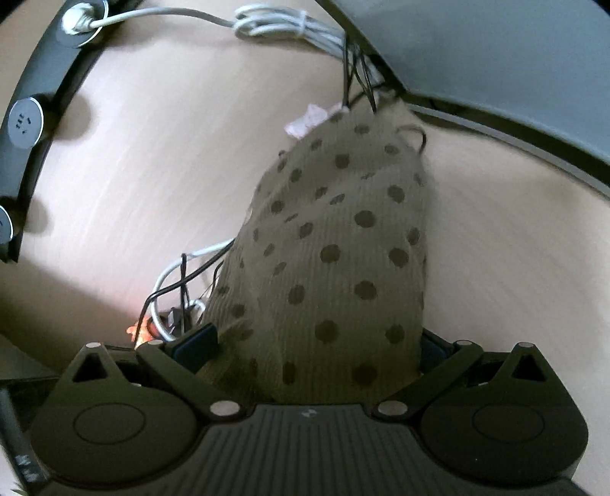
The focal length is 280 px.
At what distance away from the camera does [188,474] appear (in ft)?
0.117

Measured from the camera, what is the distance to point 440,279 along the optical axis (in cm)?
16.2

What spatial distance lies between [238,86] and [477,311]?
29.3 cm

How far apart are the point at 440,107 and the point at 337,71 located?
0.442 ft

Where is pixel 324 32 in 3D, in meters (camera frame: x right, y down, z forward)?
(0.019, -0.223, 0.217)

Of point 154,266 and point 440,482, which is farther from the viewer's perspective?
point 154,266

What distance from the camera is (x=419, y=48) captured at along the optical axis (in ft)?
0.492

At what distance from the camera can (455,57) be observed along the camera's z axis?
0.424 ft

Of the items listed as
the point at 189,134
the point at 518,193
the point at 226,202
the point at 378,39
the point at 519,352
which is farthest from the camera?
the point at 226,202

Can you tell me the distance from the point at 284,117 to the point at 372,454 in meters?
0.312

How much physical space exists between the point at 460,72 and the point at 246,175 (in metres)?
0.247

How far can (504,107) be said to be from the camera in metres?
0.126

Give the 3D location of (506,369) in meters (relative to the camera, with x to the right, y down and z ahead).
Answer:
(0.059, 0.033, 0.063)

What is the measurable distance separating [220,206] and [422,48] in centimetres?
27.2

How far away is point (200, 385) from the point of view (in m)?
0.066

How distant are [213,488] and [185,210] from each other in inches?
12.83

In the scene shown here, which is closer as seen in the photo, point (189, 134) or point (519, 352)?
point (519, 352)

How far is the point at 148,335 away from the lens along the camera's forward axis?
34.5 cm

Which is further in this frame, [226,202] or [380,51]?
[226,202]

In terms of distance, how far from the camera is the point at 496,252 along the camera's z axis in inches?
5.53

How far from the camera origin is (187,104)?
0.250 metres

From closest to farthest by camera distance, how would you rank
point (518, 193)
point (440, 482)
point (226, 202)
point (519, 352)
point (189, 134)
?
point (440, 482)
point (519, 352)
point (518, 193)
point (189, 134)
point (226, 202)

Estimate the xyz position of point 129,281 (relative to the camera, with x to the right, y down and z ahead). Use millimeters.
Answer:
(-250, 34, 346)
